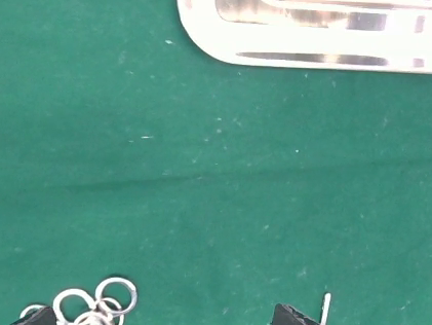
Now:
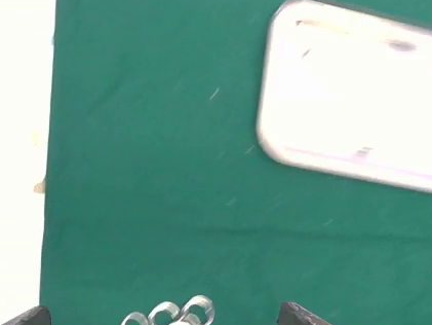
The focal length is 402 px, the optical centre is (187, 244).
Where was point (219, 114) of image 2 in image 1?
out of view
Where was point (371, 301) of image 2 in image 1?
[356, 251]
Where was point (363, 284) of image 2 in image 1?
[346, 230]
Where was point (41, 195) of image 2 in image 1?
out of view
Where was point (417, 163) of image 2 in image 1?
out of view
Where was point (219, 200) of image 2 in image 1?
[126, 134]
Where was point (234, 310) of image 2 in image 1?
[166, 283]
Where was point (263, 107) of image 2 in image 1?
out of view
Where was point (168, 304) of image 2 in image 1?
[76, 287]
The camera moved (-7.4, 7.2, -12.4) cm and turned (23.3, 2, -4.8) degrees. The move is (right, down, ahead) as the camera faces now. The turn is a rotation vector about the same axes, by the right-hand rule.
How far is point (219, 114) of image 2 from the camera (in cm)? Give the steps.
Same point in image 1: out of view, so can't triangulate
Estimated depth ≈ 38.0 cm
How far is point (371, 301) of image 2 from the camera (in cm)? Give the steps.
Same point in image 1: (356, 251)
Lens distortion: small
With the camera's turn undone = (356, 251) rotated by (-23.3, -2, 4.8) degrees = (348, 440)
Parallax in y = 440 - 301 = 139 px
Pixels from centre = 440 - 244 = 196 px
Depth = (focal length * move down - pixels from centre * move ahead) / parallax = (402 * 7.2 - 196 * (-12.4)) / 139 = (2894.4 - (-2430.4)) / 139 = 5324.8 / 139 = 38.3 cm
